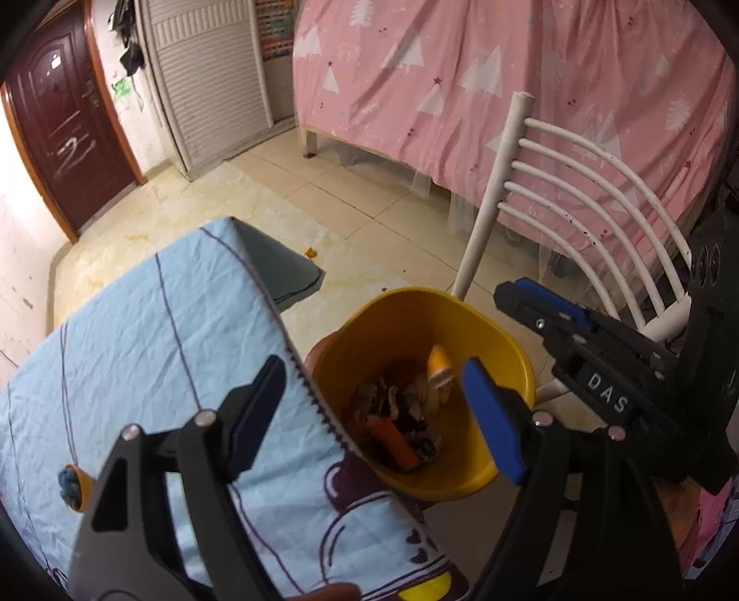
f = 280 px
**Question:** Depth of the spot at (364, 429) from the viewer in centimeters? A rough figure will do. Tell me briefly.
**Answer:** 40 cm.

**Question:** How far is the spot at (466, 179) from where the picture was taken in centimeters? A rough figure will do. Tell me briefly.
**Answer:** I'd say 106 cm.

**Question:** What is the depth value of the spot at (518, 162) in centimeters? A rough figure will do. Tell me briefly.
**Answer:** Somewhere near 34 cm.

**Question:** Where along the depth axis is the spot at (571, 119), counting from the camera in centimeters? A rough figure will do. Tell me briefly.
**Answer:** I'd say 72 cm.

